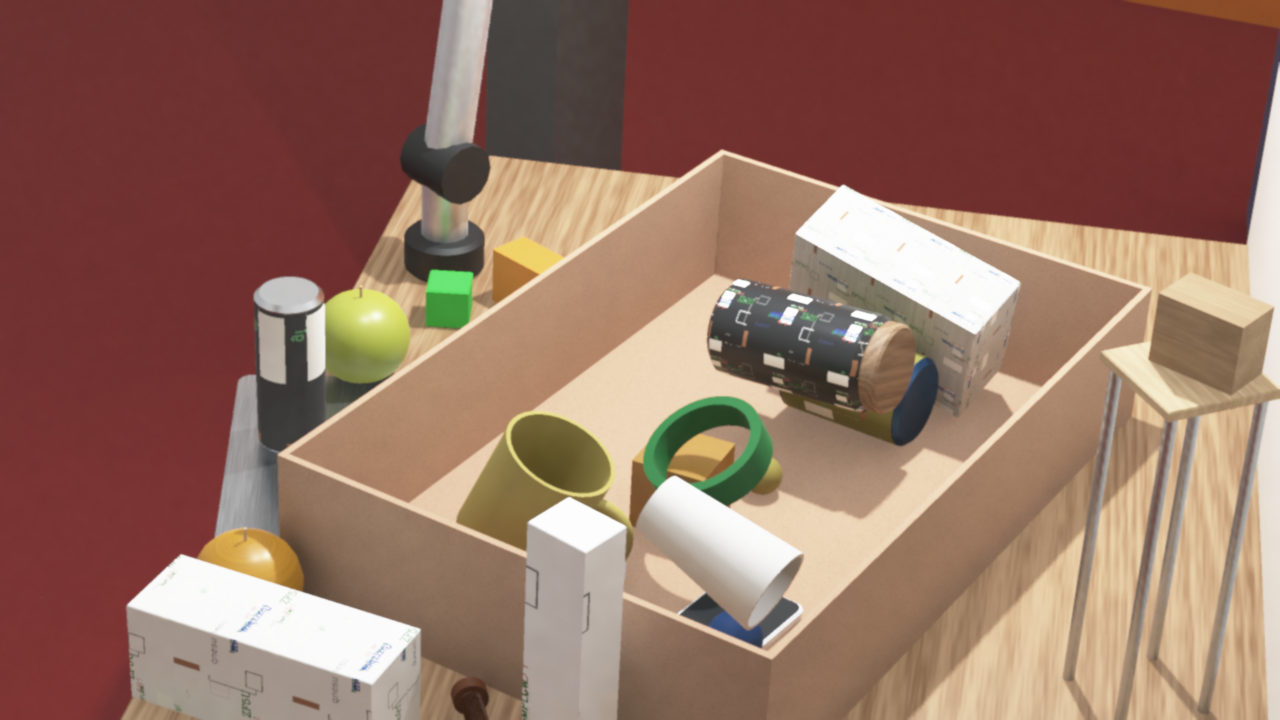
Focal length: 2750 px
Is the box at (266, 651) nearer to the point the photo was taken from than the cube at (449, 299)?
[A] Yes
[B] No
A
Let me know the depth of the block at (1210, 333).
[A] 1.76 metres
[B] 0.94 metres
A
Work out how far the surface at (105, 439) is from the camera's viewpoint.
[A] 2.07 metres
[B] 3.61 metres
B
